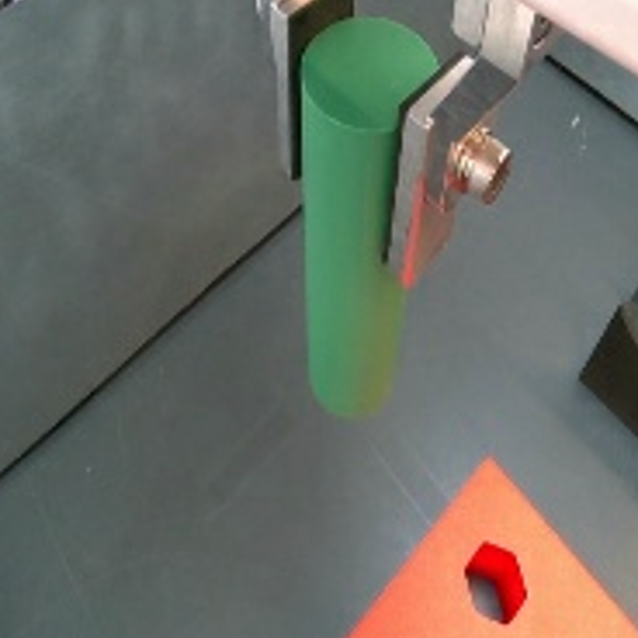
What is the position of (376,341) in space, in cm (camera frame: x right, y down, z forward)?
(1.9, 0.6, 17.9)

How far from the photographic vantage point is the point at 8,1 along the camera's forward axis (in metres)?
0.624

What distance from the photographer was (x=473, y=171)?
115 millimetres

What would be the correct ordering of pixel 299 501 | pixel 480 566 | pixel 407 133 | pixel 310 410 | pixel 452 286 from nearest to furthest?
pixel 407 133
pixel 480 566
pixel 299 501
pixel 310 410
pixel 452 286

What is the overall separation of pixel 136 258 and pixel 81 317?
5.3 centimetres

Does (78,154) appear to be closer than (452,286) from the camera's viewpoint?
Yes

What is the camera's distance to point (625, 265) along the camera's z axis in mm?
469

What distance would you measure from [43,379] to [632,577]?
427 mm

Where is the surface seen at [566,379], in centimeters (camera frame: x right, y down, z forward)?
(19.5, 3.6, 42.3)

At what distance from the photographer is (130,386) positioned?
429mm

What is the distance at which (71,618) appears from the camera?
35.7cm

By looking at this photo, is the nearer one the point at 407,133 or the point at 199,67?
the point at 407,133

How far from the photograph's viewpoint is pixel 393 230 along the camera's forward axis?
0.136 meters

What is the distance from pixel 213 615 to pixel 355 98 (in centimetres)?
30.1

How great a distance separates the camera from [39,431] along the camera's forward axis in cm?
40.5

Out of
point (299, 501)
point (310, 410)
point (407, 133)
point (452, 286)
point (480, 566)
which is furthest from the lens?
point (452, 286)

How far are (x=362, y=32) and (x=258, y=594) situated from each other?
0.972ft

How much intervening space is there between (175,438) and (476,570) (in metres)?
0.224

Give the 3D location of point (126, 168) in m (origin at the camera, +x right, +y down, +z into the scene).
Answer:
(-0.149, -0.088, 0.420)

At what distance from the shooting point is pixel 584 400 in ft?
1.364

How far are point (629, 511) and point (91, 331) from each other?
1.332 ft

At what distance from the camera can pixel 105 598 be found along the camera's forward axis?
36.2 cm

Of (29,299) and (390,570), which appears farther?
(29,299)
